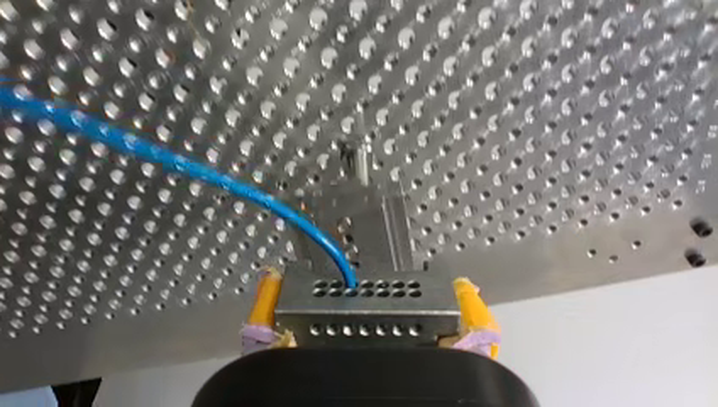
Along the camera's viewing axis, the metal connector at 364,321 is 109 mm out.
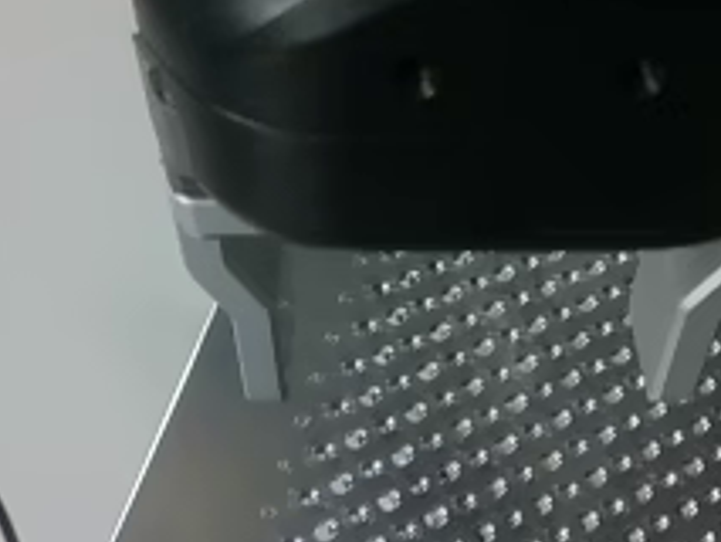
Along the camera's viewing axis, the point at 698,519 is 419 mm out.
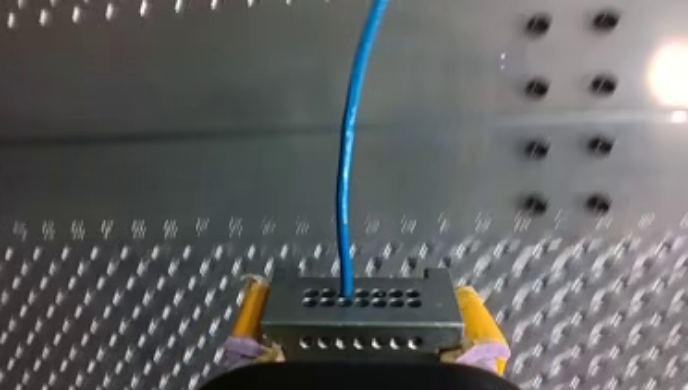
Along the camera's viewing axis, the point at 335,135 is 297 mm out.
